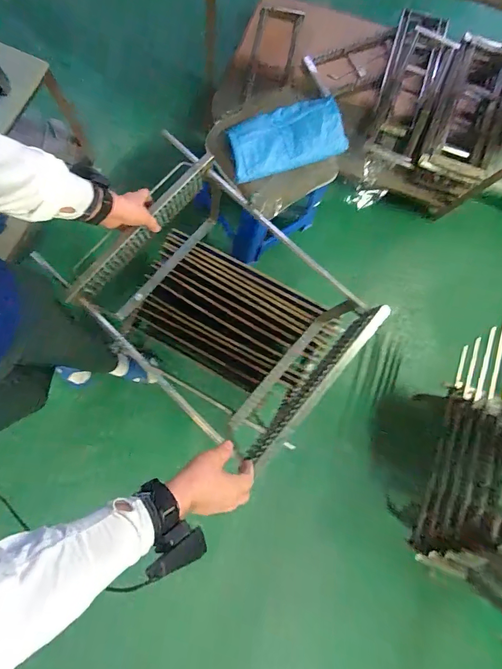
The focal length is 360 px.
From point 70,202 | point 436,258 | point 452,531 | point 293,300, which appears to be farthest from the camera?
point 436,258

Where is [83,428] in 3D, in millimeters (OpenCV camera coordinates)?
(-587, 310, 1256)

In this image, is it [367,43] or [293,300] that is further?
[367,43]

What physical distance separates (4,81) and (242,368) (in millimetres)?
974

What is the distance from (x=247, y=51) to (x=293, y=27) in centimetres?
25.8

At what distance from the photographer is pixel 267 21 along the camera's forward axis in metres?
1.379

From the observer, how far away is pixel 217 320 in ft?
3.161

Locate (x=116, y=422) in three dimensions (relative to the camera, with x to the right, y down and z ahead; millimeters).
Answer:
(-488, 298, 1302)

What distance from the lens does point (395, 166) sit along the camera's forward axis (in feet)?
4.427

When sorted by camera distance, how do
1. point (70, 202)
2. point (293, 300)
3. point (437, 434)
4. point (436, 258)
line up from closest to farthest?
point (70, 202) < point (293, 300) < point (437, 434) < point (436, 258)

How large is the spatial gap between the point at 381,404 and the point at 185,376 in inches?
30.63

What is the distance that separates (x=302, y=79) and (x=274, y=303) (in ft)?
3.273

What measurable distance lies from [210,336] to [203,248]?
23.9 centimetres

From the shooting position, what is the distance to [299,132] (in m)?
0.926

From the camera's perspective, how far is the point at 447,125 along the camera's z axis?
1347 mm

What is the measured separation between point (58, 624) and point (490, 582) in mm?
967

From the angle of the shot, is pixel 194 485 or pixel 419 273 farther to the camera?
pixel 419 273

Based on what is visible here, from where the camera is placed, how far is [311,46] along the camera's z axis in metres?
1.423

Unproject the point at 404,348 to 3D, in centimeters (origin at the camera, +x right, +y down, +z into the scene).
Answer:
(58.2, 3.0, 151.9)

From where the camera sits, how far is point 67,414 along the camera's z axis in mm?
1276

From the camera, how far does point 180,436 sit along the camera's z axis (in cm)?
130.5

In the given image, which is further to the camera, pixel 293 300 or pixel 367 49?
pixel 367 49

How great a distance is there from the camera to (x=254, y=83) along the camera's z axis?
4.405 feet
